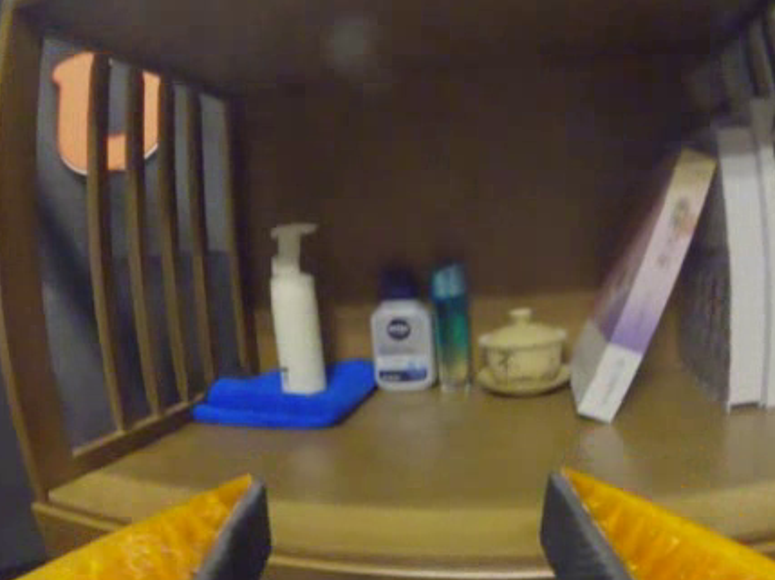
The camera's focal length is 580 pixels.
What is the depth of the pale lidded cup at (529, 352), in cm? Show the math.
Actual size ≈ 8.6 cm
Edge pixels: (474, 352), (568, 352)
Size in the image = 568 - 474 = 94 px
Depth = focal length · actual size / size in the image = 580 · 8.6 / 94 = 53.1 cm
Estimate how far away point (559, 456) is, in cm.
36.9
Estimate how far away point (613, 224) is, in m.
0.56
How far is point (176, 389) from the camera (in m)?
0.48
